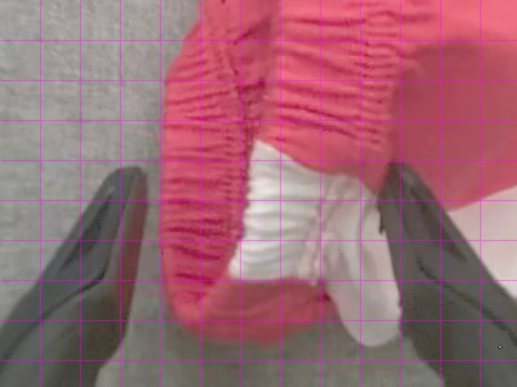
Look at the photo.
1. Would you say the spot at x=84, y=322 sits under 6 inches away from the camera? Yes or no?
yes
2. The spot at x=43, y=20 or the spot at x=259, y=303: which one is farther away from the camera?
For the spot at x=43, y=20 versus the spot at x=259, y=303, the deeper object is the spot at x=43, y=20.
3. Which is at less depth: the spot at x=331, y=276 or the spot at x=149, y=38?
The nearer to the camera, of the spot at x=331, y=276 and the spot at x=149, y=38, is the spot at x=331, y=276.
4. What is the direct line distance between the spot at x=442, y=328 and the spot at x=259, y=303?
The vector from the spot at x=442, y=328 to the spot at x=259, y=303 has a length of 1.3 inches.
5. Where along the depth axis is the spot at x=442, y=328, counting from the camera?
Along the camera's viewing axis, the spot at x=442, y=328 is 3.2 inches out.
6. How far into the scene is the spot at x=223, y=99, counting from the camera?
Measured from the camera, the spot at x=223, y=99 is 4.5 inches away.
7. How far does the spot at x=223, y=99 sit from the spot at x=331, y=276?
As the crow flies, the spot at x=331, y=276 to the spot at x=223, y=99 is 1.5 inches.
